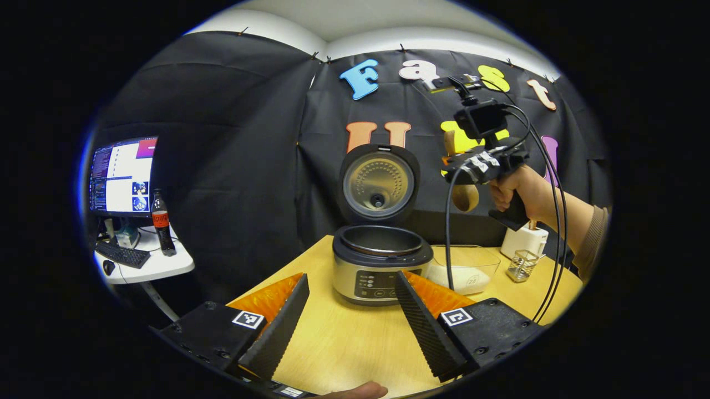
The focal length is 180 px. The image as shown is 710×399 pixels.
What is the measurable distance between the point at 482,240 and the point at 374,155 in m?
0.672

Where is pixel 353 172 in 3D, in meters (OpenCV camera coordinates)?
(-0.002, -0.082, 0.435)

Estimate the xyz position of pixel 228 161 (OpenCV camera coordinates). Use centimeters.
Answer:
(-57.9, -20.9, 63.7)

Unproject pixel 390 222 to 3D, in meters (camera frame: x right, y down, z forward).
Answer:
(0.099, 0.066, 0.474)

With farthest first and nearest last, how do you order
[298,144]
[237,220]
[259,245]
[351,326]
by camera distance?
[298,144], [259,245], [237,220], [351,326]

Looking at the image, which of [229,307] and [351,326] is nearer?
[229,307]

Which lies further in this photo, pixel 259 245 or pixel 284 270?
pixel 259 245

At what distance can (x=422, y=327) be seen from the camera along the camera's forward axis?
0.070m

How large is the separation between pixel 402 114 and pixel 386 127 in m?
0.116

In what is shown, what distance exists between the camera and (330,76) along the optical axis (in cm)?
84.8

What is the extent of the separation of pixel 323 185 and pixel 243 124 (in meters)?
0.547

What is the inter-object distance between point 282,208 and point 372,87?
2.914 ft

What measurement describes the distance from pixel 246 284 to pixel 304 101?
4.106 feet

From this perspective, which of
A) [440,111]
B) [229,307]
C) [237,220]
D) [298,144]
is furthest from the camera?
[298,144]

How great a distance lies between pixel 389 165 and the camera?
1.403 ft

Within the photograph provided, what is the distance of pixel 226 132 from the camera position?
0.591 meters

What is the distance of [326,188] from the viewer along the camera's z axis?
86.6 cm

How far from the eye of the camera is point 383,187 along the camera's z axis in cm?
45.7

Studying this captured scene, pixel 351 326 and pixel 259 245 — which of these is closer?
pixel 351 326

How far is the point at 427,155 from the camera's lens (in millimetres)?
688

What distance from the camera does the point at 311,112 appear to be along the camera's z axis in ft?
2.850

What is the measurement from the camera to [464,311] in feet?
0.198

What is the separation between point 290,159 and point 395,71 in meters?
0.822
